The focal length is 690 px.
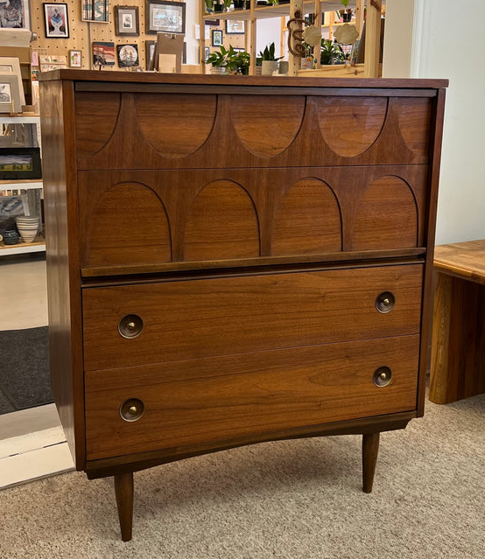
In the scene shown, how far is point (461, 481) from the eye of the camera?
2.11m

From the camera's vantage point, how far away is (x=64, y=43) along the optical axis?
7806 millimetres

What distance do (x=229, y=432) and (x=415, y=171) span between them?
0.82 meters

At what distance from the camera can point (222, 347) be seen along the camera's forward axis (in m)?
1.68

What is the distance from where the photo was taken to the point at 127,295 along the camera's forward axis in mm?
1579

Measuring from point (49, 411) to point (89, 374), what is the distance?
111 cm

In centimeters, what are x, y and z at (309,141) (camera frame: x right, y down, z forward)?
(16, -33, 167)

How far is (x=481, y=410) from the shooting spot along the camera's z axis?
2625 mm

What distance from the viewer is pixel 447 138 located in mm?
2756

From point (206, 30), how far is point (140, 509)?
310 inches

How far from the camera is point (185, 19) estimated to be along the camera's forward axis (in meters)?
8.53

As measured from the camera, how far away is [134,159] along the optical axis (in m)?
1.52

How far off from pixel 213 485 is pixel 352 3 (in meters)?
3.20

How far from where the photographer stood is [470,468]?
7.17 ft

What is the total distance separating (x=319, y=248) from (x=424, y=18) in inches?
50.9

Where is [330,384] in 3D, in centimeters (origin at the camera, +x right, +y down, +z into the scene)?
(23, 27, 181)

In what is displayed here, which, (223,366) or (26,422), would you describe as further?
(26,422)

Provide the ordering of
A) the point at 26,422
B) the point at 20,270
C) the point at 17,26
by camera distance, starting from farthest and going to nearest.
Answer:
the point at 17,26
the point at 20,270
the point at 26,422

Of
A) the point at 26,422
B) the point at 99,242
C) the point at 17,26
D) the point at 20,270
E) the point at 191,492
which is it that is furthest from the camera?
the point at 17,26

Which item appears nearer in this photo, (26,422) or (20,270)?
(26,422)

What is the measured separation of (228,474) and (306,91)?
1.17 metres

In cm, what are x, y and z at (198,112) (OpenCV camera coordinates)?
(-10, -37, 155)

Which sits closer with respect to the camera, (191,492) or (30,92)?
(191,492)
